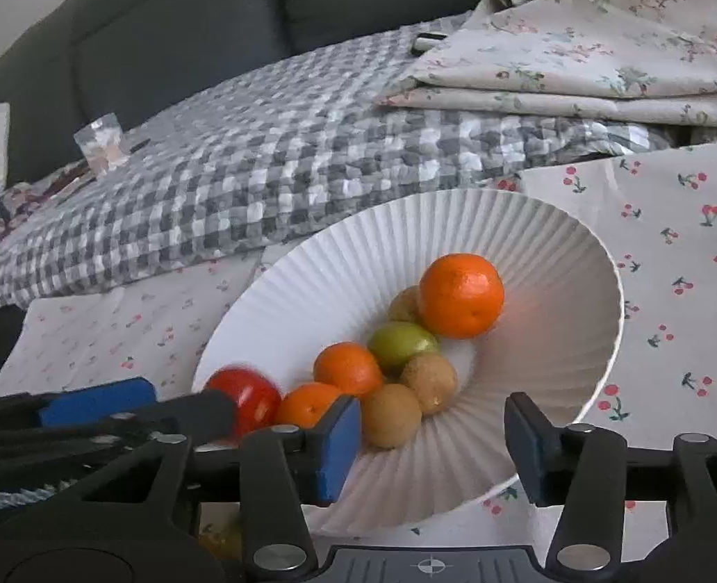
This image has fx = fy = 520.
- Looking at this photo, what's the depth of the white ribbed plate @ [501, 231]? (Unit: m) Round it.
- Its depth is about 0.27 meters.
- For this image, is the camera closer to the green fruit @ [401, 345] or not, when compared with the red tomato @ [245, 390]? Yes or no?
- no
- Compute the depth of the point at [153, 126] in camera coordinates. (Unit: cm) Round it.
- 87 centimeters from the camera.
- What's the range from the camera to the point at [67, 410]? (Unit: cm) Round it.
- It's 19 centimeters away.
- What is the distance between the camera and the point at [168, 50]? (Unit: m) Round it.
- The camera is 0.93 meters from the point at [168, 50].
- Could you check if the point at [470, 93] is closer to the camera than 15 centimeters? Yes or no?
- no
